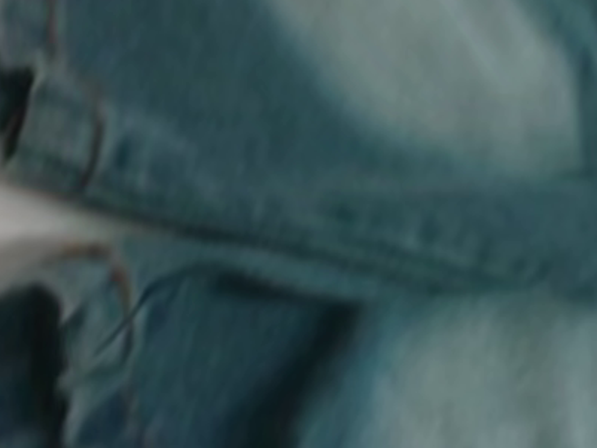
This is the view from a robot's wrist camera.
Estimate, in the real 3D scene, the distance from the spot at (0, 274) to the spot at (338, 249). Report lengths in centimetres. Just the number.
7.7
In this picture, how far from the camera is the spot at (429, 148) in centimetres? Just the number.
29.5
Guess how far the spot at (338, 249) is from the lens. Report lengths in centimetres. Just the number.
21.9
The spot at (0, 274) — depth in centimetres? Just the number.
18.7
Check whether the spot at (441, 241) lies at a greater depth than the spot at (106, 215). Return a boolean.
true
